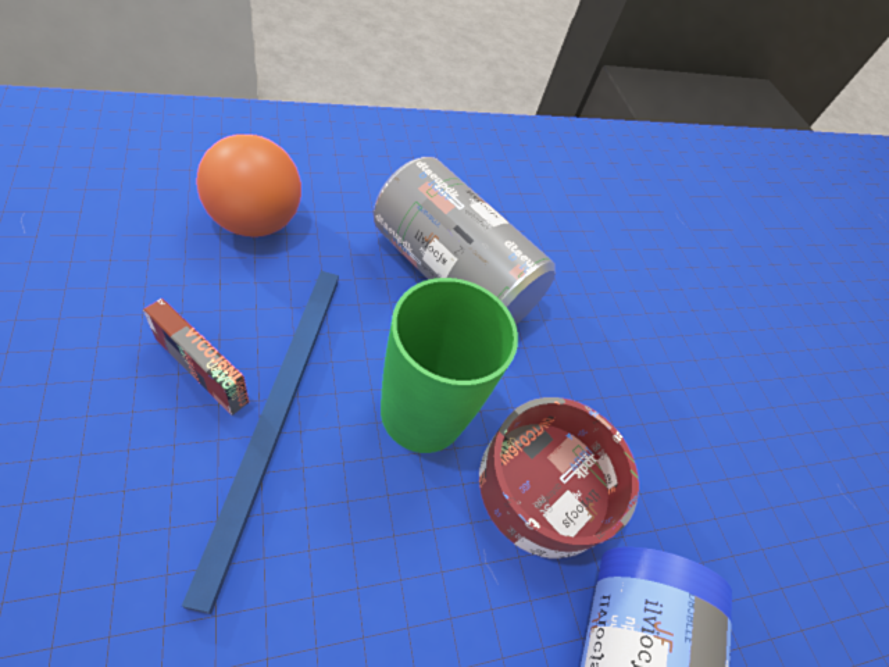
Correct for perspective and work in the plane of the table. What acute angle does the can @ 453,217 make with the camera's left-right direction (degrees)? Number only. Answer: 47
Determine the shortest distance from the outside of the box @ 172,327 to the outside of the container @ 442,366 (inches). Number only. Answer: 2.9
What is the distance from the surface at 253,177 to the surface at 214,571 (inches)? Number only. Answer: 8.9
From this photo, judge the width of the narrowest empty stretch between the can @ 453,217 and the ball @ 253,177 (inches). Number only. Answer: 2.0
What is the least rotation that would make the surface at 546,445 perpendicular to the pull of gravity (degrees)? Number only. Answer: 0
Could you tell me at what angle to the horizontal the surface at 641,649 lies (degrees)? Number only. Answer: 37
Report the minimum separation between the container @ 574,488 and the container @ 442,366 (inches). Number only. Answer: 0.6
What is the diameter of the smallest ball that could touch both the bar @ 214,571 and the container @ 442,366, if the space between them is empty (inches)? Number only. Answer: 2.0
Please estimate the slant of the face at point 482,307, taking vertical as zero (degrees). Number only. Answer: 1
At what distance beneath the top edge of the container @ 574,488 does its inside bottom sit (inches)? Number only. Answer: 1.1
